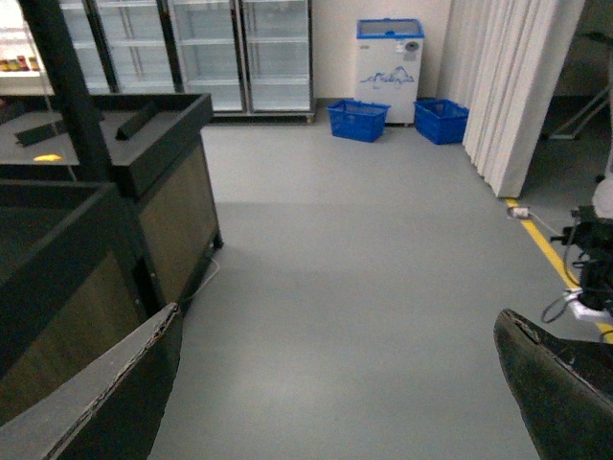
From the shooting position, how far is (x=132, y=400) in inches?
2.99

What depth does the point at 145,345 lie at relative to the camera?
0.262ft

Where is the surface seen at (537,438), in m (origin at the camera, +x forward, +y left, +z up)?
(0.084, -0.051, -0.045)

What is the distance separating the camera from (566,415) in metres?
0.076

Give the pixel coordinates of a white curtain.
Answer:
(508, 86)

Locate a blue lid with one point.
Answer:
(390,36)

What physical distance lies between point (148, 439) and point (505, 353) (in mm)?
87

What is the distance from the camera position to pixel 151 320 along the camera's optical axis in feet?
0.291

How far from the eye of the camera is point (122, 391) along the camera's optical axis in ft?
0.236

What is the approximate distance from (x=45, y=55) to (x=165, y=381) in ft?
3.147

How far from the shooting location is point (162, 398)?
88 millimetres

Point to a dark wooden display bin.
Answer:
(145, 183)

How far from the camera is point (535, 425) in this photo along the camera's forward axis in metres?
0.084

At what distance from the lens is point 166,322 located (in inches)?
3.47

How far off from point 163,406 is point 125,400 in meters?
0.017

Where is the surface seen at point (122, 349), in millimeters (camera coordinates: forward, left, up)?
(79, 38, -24)
